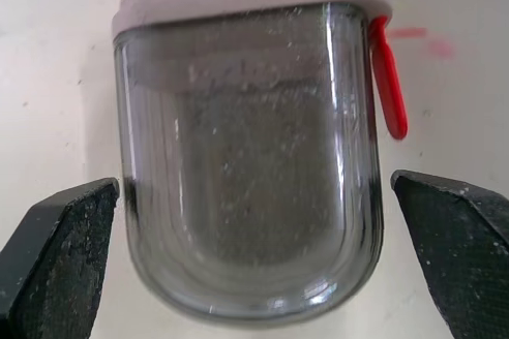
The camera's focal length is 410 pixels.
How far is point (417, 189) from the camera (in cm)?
9.2
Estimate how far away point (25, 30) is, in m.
0.149
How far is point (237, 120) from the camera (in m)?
0.092
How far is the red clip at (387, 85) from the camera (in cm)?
11.8
